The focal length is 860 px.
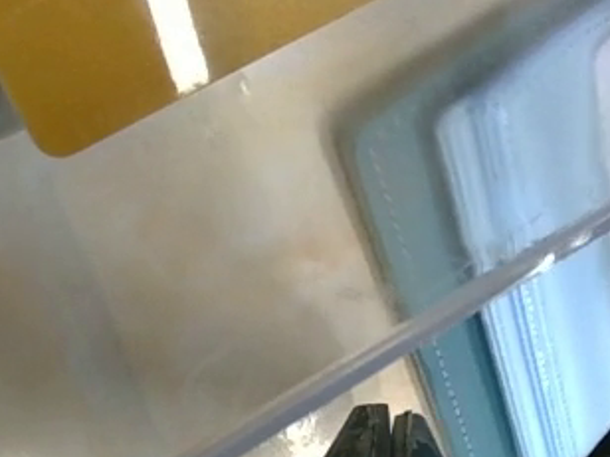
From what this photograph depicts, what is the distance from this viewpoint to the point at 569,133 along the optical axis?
0.146m

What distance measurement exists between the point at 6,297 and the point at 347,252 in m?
0.051

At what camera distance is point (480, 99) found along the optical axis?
137 millimetres

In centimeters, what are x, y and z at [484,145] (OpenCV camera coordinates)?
(2.9, -1.3, 14.0)

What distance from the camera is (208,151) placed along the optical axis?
0.388ft

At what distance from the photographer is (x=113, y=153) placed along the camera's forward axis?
11.2 cm

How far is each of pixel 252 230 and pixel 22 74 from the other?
0.153ft

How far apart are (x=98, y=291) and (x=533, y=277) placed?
75 millimetres

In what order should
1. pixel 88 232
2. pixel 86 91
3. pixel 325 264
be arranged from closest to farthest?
1. pixel 86 91
2. pixel 88 232
3. pixel 325 264

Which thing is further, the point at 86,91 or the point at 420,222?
the point at 420,222

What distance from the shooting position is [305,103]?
123mm

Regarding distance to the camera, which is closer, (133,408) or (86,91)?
(86,91)

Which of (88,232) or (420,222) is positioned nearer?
(88,232)

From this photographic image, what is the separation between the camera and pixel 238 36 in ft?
0.321

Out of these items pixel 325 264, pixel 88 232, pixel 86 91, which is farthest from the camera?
pixel 325 264

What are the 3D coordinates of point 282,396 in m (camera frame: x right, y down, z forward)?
(-0.004, 0.028, 0.142)

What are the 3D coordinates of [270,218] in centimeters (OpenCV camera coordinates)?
(-0.5, -0.1, 12.8)

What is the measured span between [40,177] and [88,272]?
0.58 inches

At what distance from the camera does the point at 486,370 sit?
0.522 ft

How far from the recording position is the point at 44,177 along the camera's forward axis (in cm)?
10.8

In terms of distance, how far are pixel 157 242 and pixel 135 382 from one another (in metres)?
0.022

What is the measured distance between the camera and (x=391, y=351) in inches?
5.59
